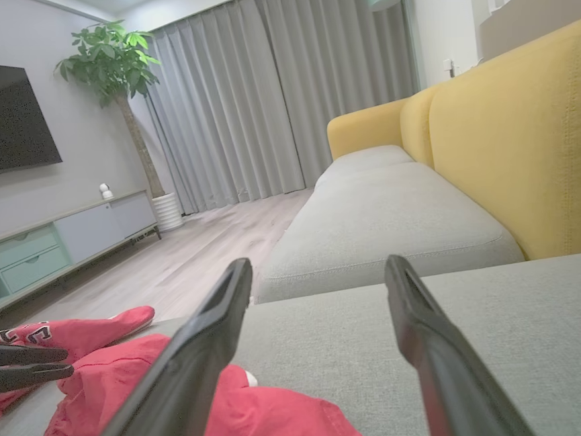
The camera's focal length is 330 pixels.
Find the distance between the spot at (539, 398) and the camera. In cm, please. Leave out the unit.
21.8
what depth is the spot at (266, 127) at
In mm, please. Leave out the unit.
3890
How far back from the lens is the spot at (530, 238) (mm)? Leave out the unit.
588
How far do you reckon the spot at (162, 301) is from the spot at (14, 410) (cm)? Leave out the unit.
131.6
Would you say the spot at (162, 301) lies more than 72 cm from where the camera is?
Yes.
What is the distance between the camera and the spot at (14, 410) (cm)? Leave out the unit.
40.5
